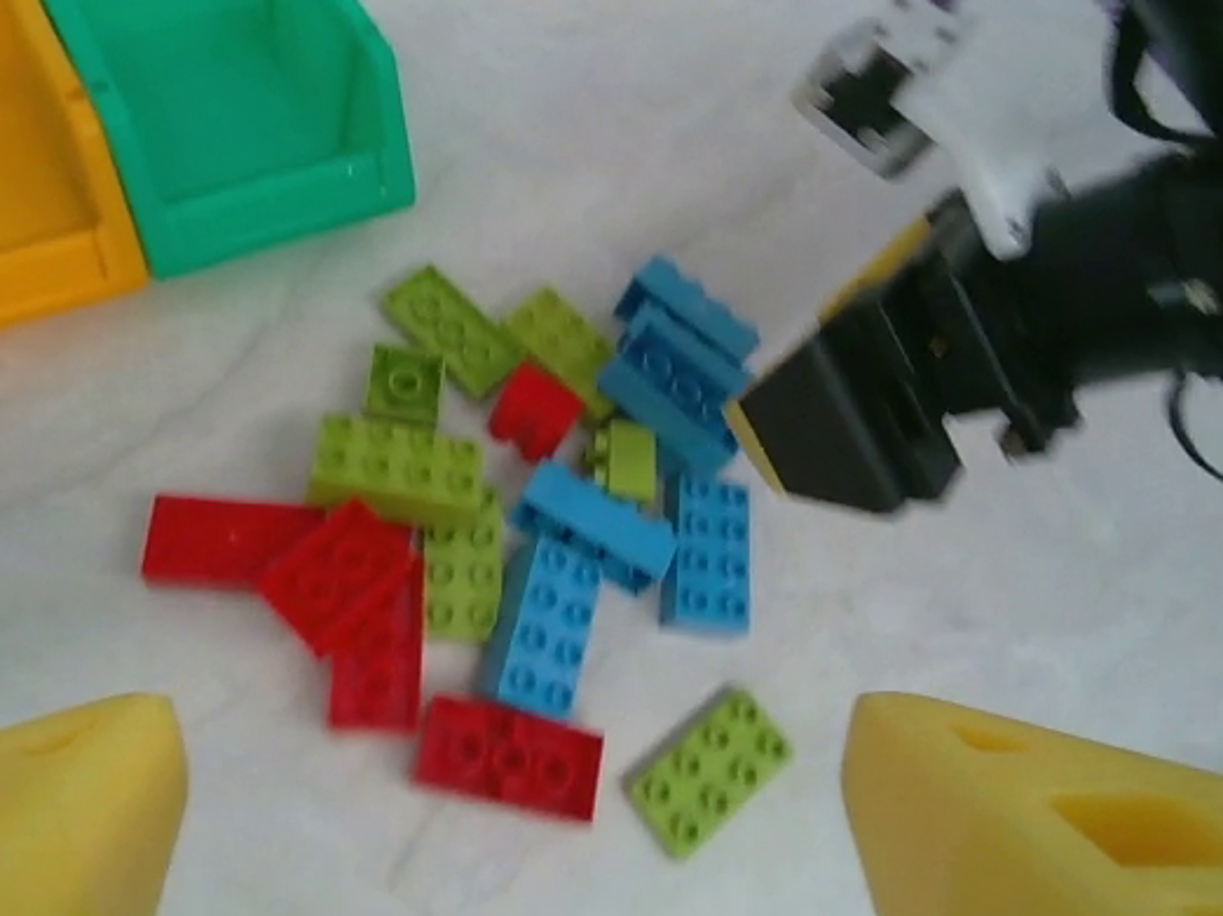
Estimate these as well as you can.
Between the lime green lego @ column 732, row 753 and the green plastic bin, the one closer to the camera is the lime green lego.
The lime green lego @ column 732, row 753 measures 3.3 cm across.
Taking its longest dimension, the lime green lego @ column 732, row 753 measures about 6.2 cm.
